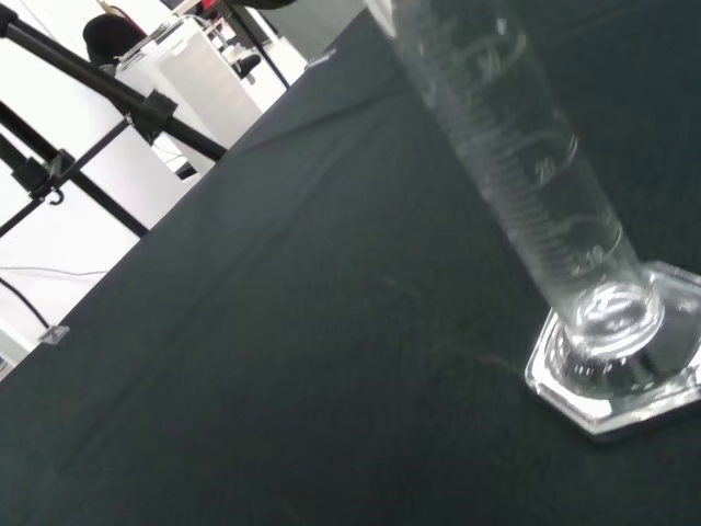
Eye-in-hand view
Need the camera-distance difference: the spot at (x=144, y=195) minus the spot at (x=321, y=293).
A: 1.991m B: 3.294m
A: 1.991m
